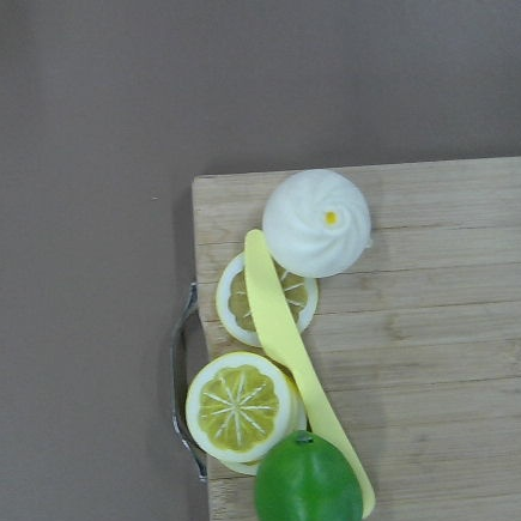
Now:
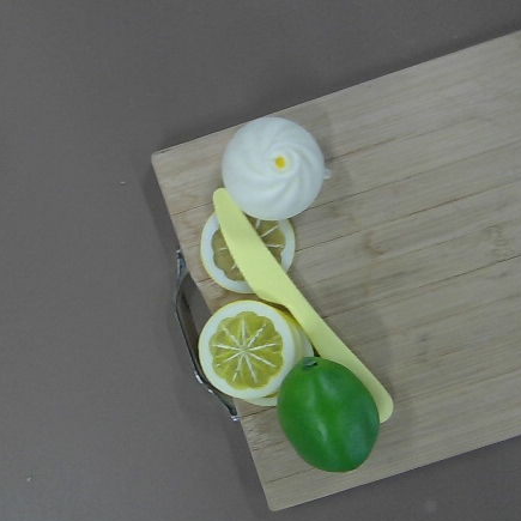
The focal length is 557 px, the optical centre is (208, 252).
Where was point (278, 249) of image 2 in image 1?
[297, 308]
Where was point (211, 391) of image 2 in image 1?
[185, 442]
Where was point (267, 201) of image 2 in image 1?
[304, 255]
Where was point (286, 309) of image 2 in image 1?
[290, 373]
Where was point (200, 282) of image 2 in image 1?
[207, 322]
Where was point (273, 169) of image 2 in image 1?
[322, 223]
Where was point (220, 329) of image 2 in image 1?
[217, 378]
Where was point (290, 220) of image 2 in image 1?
[317, 281]
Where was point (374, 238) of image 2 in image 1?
[397, 322]
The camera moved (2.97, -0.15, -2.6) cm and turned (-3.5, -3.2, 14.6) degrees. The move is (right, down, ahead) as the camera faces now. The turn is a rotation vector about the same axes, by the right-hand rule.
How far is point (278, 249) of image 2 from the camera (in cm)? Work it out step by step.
In image 1: (297, 308)
Lens distortion: small
With the camera's turn undone = (297, 308) rotated by (3.5, 3.2, -14.6) degrees = (336, 246)
Parallax in x = 336 − 278 = 58 px
Pixels from centre = 336 − 208 = 128 px
Depth = (focal length × move right − pixels from centre × move ahead) / parallax = (557 × 2.97 − 128 × (-2.6)) / 58 = (1654.29 − (-332.8)) / 58 = 1987.09 / 58 = 34.3 cm
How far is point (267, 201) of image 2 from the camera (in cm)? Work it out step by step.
In image 1: (304, 255)
Lens distortion: small
With the camera's turn undone = (304, 255) rotated by (3.5, 3.2, -14.6) degrees = (330, 192)
Parallax in x = 330 − 267 = 63 px
Pixels from centre = 330 − 208 = 122 px
Depth = (focal length × move right − pixels from centre × move ahead) / parallax = (557 × 2.97 − 122 × (-2.6)) / 63 = (1654.29 − (-317.2)) / 63 = 1971.49 / 63 = 31.3 cm
